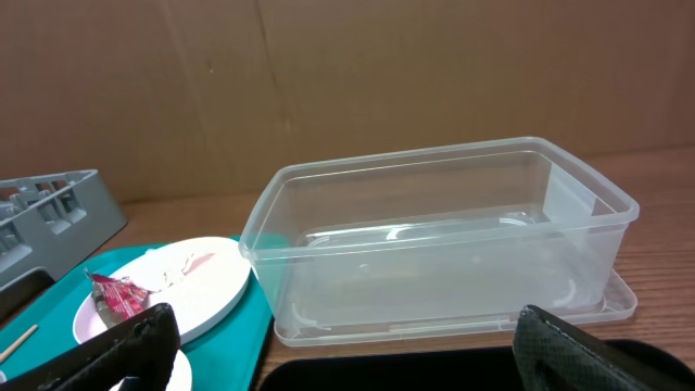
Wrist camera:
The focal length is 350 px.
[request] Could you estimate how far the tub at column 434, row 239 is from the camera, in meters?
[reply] 0.263 meters
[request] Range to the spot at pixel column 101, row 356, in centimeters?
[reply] 6.7 centimeters
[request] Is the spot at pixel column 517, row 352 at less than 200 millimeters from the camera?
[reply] Yes
